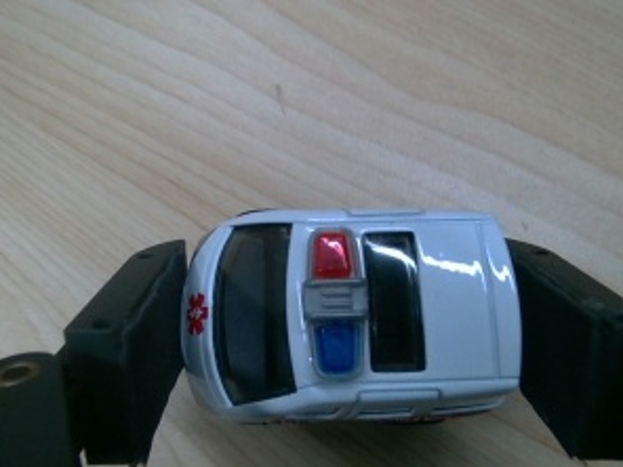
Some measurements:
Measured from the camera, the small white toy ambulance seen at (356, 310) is 7 cm away.
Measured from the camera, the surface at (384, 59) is 14 cm away.
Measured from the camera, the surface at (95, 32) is 15 cm away.
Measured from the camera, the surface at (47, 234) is 13 cm away.
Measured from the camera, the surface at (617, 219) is 13 cm away.
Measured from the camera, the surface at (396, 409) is 7 cm away.
